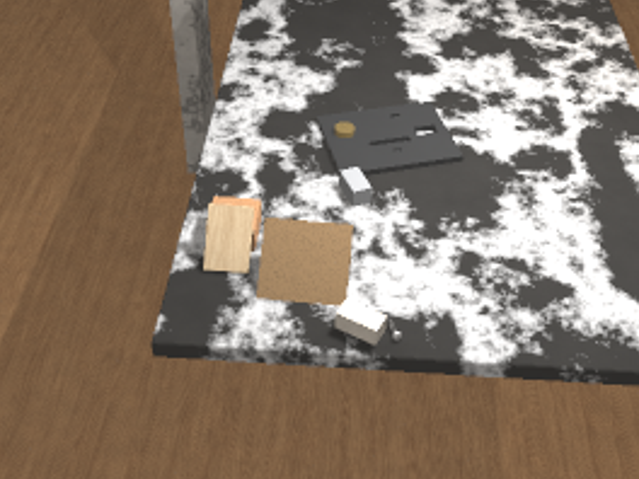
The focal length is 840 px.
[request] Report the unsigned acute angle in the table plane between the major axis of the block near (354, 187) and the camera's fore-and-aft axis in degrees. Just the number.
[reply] 23
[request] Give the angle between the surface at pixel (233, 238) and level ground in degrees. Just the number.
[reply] 44
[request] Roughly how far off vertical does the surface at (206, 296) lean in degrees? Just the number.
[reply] 90
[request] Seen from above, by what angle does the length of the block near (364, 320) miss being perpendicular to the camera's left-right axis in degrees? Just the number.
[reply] 61
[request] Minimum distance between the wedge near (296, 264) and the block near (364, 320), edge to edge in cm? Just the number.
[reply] 1.1
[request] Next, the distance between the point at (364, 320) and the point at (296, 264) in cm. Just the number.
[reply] 12.7
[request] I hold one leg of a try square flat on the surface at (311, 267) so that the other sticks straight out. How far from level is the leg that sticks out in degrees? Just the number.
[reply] 51
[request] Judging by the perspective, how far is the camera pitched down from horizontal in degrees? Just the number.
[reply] 44
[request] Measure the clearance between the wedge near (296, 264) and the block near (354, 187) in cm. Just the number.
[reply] 11.1
